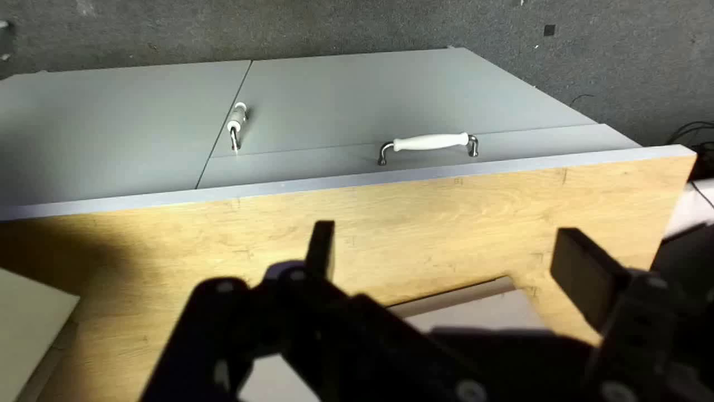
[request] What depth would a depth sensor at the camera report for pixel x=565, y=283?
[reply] about 5.8 in
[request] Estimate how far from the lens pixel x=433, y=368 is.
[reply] about 2.9 in
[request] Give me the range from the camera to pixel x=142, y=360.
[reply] about 21.3 in
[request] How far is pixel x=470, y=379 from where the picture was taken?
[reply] about 2.8 in
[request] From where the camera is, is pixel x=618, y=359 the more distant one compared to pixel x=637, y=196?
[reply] nope
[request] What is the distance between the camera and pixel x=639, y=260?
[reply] about 23.4 in
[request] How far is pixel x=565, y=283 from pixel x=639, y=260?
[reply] about 22.0 in
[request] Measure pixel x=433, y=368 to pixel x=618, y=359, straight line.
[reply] about 1.4 in
